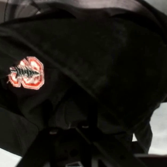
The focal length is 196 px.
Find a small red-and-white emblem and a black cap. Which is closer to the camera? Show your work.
Small red-and-white emblem: at (27, 72), depth ~ 21.4 cm
Black cap: at (123, 57), depth ~ 12.2 cm
Depths: 12.2 < 21.4
Answer: black cap
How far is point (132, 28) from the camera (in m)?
0.130
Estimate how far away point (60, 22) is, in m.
0.124
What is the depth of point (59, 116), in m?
0.222
